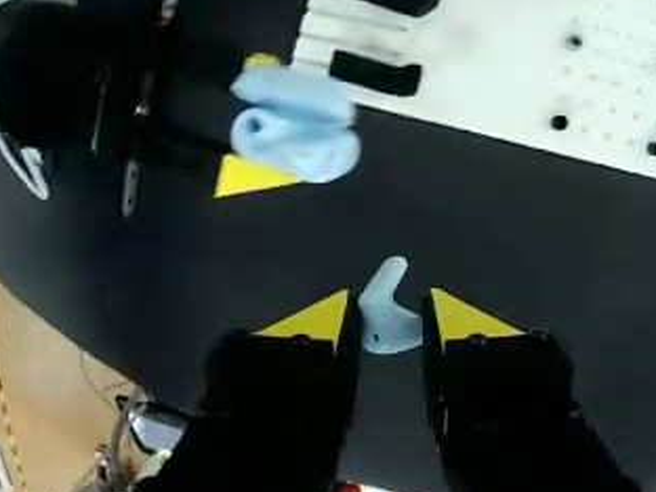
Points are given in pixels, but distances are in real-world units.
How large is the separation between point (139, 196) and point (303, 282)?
0.548 ft

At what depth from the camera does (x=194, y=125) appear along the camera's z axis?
1.144ft

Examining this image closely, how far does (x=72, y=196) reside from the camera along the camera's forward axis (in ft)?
1.32

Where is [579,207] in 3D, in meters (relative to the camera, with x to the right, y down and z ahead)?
(0.179, -0.021, 0.283)

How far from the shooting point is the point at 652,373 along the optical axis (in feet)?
0.96

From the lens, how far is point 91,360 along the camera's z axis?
1.47 meters

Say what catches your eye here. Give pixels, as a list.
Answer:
- pale blue earbud (385, 303)

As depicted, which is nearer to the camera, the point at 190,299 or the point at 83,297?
the point at 190,299

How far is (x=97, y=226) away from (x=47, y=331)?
1.50m

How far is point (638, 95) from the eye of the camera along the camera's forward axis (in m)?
0.25

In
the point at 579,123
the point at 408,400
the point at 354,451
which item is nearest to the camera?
the point at 579,123

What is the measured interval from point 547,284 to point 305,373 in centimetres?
27.6

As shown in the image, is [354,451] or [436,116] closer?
[436,116]

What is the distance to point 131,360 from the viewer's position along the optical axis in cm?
42.4

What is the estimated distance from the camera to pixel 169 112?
1.158 ft

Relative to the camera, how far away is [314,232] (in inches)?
13.33

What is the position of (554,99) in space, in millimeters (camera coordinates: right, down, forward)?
(156, -97, 267)

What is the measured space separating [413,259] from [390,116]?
0.346 ft
